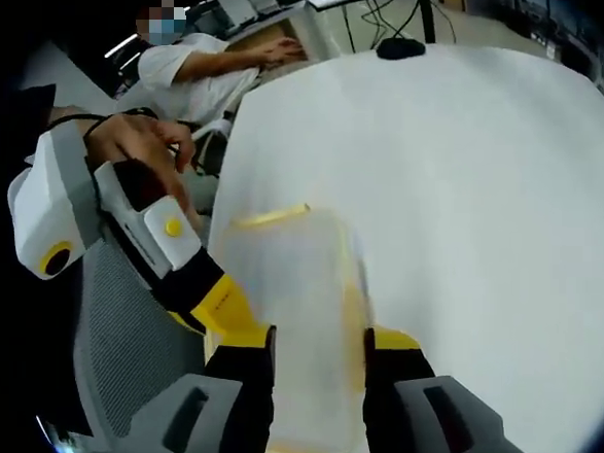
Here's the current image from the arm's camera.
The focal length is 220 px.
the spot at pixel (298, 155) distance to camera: 27.4 cm
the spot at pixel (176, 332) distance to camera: 23.0 cm
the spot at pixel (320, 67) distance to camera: 36.4 cm
